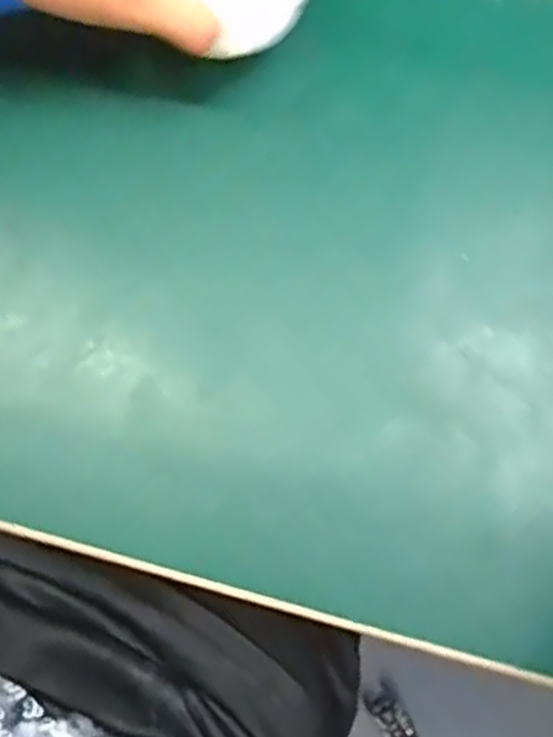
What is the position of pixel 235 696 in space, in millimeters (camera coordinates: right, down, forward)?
(-23, 183, 461)

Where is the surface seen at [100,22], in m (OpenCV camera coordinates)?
(-0.066, -0.129, 0.286)

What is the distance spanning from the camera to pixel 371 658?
100.8 cm

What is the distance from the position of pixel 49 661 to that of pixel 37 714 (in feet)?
0.082

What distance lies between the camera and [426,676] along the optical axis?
0.998 metres

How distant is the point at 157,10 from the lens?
28.5 cm

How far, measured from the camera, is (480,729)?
97.5 centimetres

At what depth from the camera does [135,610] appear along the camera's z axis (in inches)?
18.20

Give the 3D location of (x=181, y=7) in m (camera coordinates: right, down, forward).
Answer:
(-0.036, -0.135, 0.287)

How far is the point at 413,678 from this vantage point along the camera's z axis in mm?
1000

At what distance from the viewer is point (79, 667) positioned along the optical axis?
16.91 inches

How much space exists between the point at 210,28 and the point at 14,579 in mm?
325

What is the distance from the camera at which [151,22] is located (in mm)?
288

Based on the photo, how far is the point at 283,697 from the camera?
18.66 inches

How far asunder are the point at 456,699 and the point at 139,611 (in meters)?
0.653
